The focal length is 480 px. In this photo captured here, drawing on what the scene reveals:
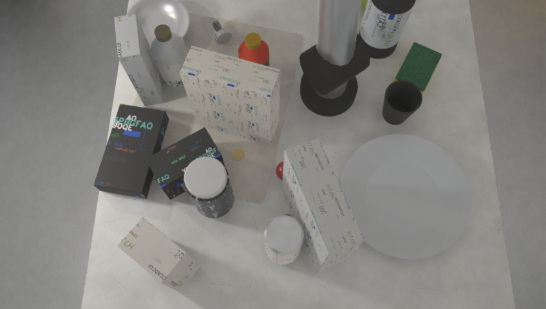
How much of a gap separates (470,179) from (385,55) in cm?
31.8

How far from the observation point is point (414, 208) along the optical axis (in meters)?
0.939

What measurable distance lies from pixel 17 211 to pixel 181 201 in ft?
3.458

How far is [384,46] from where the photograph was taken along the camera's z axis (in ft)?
3.335

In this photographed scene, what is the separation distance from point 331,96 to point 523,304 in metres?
1.118

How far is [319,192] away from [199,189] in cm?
20.4

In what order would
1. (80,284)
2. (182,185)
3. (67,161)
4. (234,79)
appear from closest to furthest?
(234,79) → (182,185) → (80,284) → (67,161)

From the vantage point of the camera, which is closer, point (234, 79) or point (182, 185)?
point (234, 79)

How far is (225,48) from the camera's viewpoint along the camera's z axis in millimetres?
1070

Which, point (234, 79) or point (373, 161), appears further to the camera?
point (373, 161)

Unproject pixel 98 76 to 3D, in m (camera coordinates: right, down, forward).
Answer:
(-0.686, -0.304, 1.902)

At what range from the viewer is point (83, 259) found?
1648mm

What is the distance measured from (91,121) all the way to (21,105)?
0.939ft

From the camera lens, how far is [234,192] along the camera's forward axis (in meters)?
0.952

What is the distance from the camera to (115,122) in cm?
96.2

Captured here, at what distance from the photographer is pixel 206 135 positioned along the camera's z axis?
0.907 metres

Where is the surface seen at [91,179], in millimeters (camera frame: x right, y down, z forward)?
(-657, 92, 1750)

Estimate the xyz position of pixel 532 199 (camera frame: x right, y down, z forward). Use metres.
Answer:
(0.922, 0.159, 1.724)

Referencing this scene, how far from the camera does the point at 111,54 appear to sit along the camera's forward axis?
1938 millimetres

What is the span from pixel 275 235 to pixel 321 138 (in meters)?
0.273

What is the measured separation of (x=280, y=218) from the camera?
0.811m

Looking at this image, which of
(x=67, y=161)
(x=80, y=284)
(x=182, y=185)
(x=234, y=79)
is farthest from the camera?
(x=67, y=161)

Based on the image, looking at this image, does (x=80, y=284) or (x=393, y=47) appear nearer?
(x=393, y=47)
